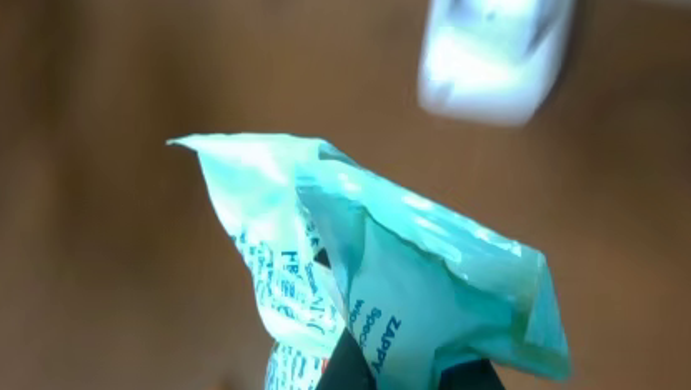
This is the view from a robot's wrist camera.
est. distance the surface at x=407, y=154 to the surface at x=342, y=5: 154 millimetres
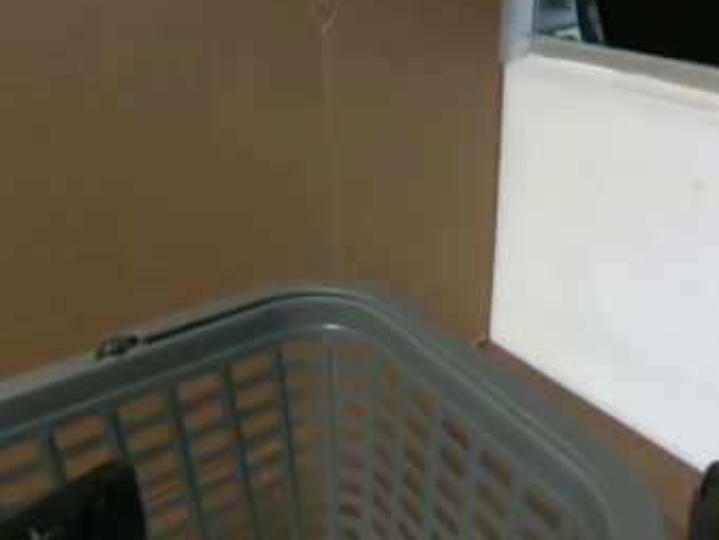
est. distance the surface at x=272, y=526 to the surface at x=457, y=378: 219 millimetres
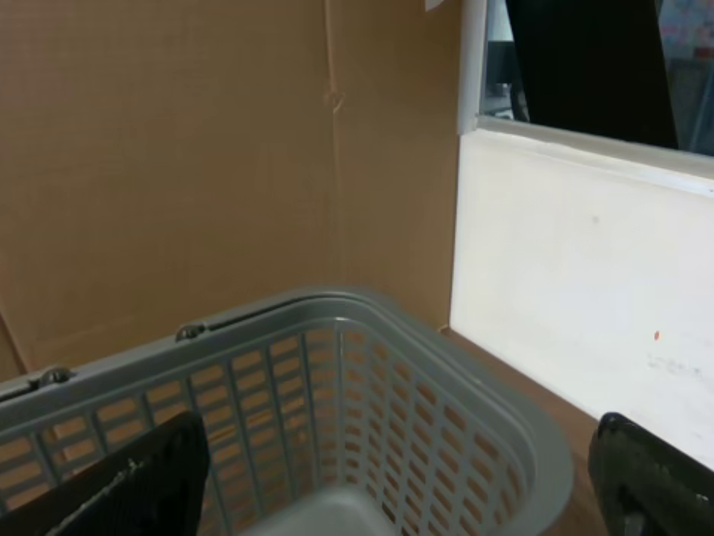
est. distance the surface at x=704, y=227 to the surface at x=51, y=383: 620 millimetres
